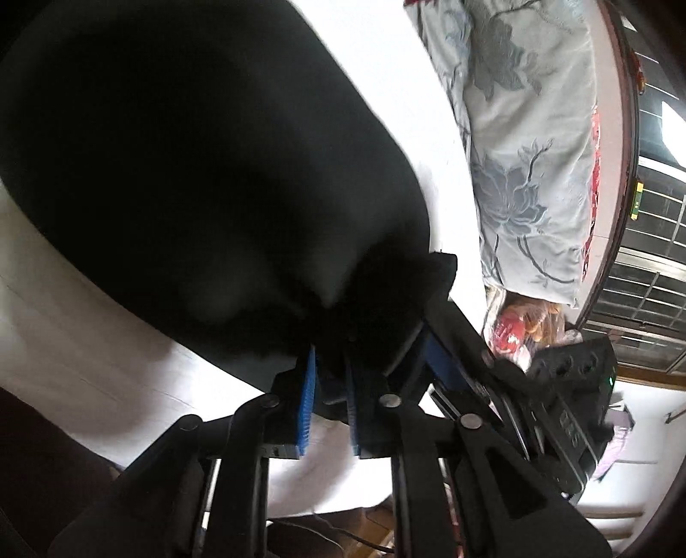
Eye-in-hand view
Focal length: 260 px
Prompt: Point (499, 311) from point (486, 83), distance in centimetres? A rough figure will do. Say it as you would aloud.
Response: Eighty-eight centimetres

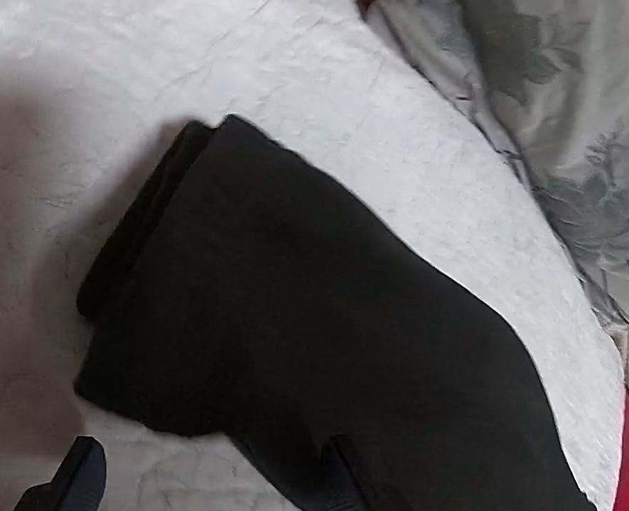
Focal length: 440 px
Prompt: Point (207, 169) from point (213, 256), distance in centimetres? A rough figure will do. Say it as you would aloud.
Response: Four centimetres

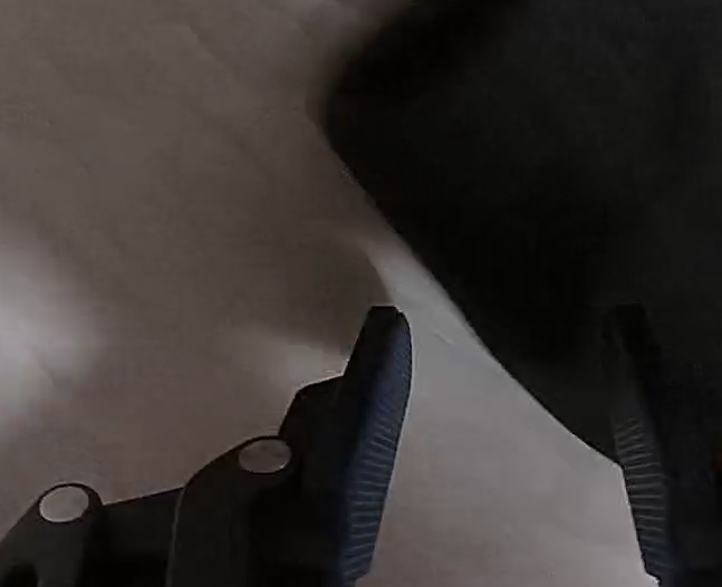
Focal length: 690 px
Prompt: Point (696, 100) from point (517, 292), distance in centimetres? A rough figure will do. Say it as you would aloud.
Response: Six centimetres

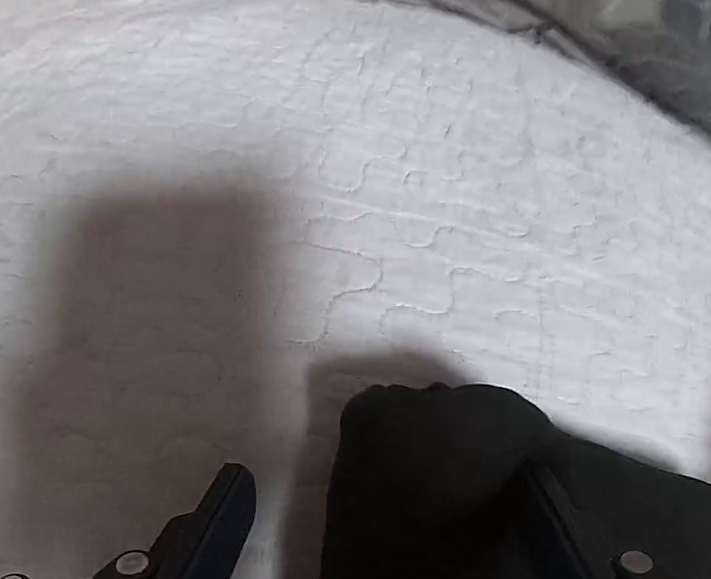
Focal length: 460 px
Prompt: Point (117, 152) from point (173, 120), distance in centimetres? A rough figure will do. Say it as you would aloud.
Response: Three centimetres

